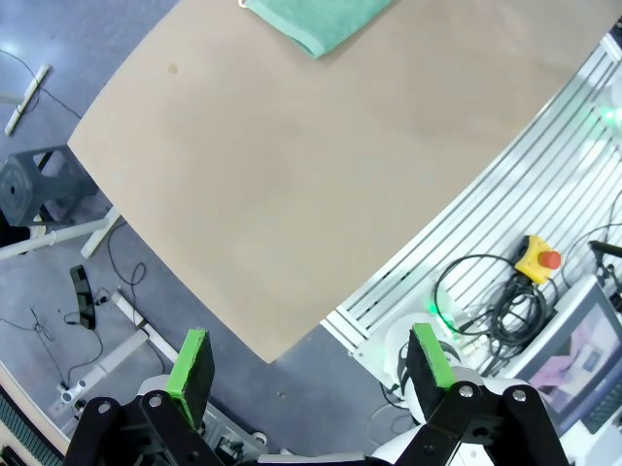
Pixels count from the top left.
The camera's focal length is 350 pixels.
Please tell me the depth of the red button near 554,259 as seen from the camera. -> 571 mm
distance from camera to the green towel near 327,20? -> 503 mm
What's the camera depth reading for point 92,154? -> 576 mm
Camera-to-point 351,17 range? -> 499 mm
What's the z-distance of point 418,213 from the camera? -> 547 mm
